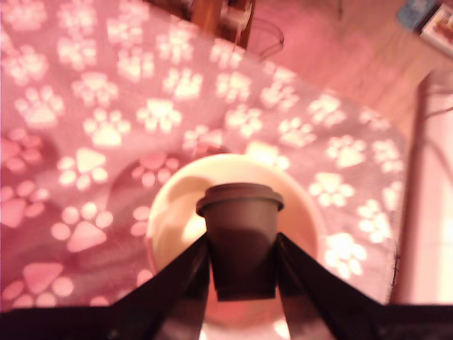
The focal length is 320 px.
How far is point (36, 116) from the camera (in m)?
0.235
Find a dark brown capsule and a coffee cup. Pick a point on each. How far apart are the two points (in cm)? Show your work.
Dark brown capsule: at (241, 241), depth ≈ 11.1 cm
Coffee cup: at (170, 212), depth ≈ 15.5 cm
Offset across the image ≈ 3.3 cm
Depth offset = 15.5 - 11.1 = 4.4 cm
Straight-line distance = √(offset across the image² + depth offset²) = √(3.3² + 4.4²) = 5.5 cm
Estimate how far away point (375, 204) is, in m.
0.259
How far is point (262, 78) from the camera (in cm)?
29.6
